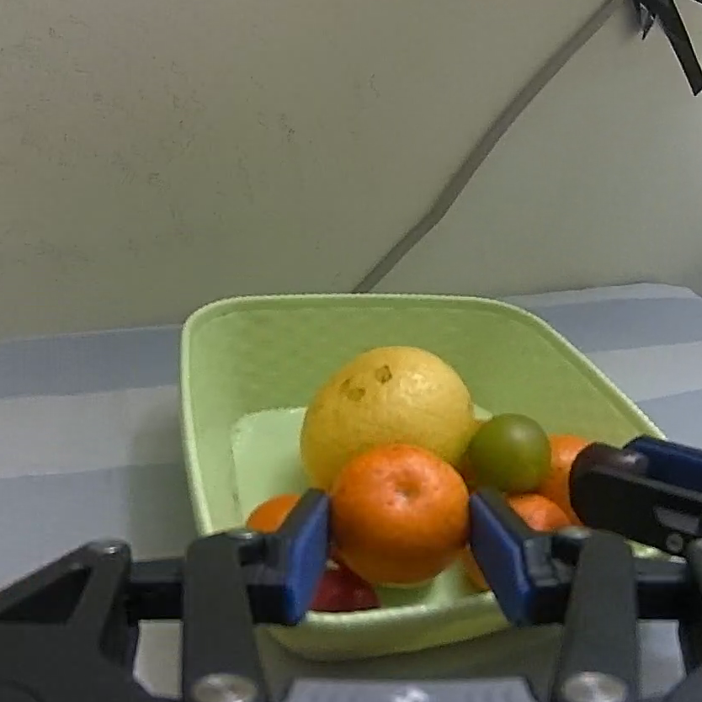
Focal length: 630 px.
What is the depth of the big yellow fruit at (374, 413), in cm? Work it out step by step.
Real span ≈ 6.2 cm
Opposite edges: (301, 429), (470, 394)
Span in the image = √((470 − 301)² + (429 − 394)²) = 173 px
Depth = focal length × real span / span in the image = 630 × 6.2 / 173 = 22.6 cm
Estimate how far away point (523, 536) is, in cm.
12.0
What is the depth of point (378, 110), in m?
0.341
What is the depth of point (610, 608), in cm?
7.9
